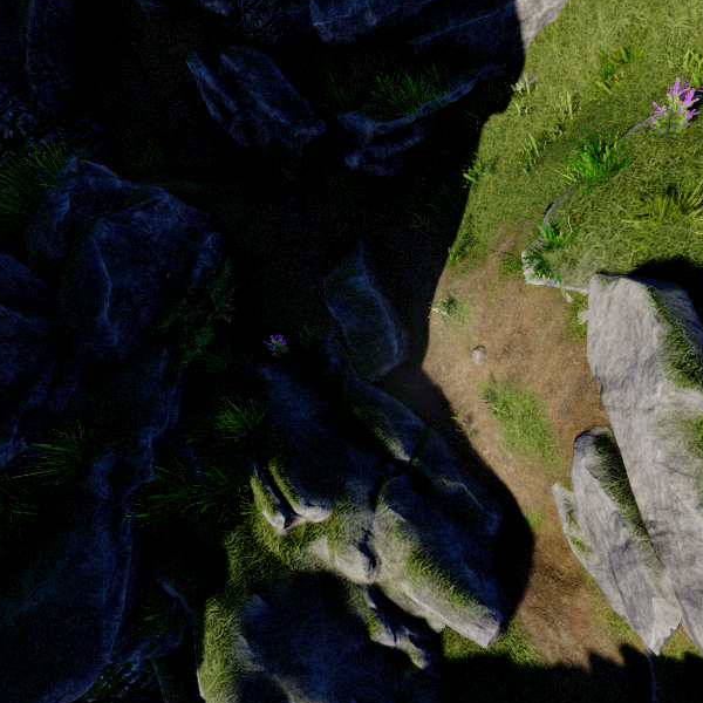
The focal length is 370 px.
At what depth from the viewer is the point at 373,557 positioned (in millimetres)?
5793

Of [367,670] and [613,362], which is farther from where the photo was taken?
[367,670]

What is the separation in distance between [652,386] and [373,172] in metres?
8.01

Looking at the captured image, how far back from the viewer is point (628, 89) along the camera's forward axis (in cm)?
572

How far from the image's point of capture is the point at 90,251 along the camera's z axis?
23.4ft

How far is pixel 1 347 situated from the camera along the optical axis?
249 inches

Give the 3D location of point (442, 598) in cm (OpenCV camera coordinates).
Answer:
(129, 348, 535)

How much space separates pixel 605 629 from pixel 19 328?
10057mm

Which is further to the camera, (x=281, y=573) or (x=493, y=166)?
(x=493, y=166)

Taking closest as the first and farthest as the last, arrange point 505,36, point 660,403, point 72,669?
point 660,403 < point 72,669 < point 505,36

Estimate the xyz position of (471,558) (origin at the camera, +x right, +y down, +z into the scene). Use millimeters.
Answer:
(1851, 3175, 5805)

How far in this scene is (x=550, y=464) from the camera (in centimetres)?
565

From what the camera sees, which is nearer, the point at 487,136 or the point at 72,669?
the point at 72,669

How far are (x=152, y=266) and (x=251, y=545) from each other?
18.9ft

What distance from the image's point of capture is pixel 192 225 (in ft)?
29.5

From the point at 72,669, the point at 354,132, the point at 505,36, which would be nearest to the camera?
the point at 72,669

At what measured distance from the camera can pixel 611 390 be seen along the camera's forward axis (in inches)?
166

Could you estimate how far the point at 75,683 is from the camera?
518cm

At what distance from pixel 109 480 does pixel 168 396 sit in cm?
162

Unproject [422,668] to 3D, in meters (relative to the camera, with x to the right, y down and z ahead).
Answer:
(1.06, 4.70, 5.65)

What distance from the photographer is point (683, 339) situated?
129 inches

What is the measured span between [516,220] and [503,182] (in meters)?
1.22

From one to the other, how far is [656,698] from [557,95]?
885 centimetres
